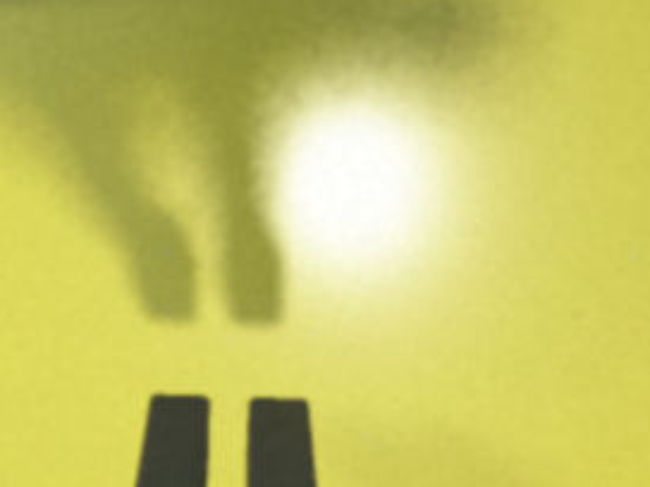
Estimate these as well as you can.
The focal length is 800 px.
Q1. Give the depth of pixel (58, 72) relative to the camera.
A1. 0.108 m.

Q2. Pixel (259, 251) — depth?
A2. 0.124 m.

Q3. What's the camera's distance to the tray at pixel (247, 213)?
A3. 0.121 m.

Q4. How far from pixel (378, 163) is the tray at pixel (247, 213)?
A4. 0.021 m.

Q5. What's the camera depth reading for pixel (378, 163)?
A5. 0.119 m.

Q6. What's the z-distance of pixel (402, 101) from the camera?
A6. 0.114 m.

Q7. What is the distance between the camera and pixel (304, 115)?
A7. 0.114 m.

